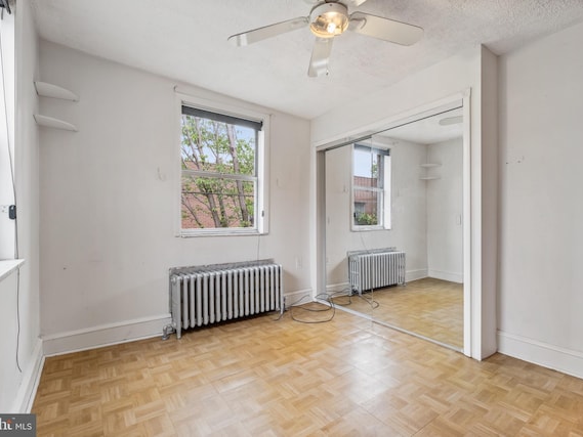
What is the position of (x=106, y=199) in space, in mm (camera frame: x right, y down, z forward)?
(-1669, -175, 2690)

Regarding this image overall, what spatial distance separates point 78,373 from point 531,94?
160 inches

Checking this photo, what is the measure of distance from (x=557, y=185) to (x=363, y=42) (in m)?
1.85

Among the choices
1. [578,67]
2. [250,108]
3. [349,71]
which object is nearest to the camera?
[578,67]

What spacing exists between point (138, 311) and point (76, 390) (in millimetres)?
916

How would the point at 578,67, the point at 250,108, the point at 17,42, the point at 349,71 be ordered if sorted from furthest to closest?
1. the point at 250,108
2. the point at 349,71
3. the point at 578,67
4. the point at 17,42

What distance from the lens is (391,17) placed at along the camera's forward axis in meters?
2.07

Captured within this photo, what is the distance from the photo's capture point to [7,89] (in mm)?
1594

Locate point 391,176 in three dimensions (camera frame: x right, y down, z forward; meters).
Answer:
(1.26, -0.53, 3.73)

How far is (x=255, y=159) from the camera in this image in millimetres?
3733

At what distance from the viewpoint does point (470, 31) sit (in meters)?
2.20

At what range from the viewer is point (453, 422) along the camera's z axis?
1.65m

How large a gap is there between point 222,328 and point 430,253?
2.40 metres

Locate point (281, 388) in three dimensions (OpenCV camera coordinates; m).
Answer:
(-0.07, 1.14, 2.00)

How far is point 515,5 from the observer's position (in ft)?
6.33

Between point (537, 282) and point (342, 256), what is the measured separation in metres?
2.19

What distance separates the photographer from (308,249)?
414 centimetres

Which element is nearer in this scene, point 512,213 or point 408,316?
point 512,213

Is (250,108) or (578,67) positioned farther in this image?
(250,108)

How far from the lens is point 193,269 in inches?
125

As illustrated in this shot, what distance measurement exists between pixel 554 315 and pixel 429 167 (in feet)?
5.56

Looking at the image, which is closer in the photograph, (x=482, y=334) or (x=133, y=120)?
(x=482, y=334)

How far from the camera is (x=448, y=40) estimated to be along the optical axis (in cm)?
233
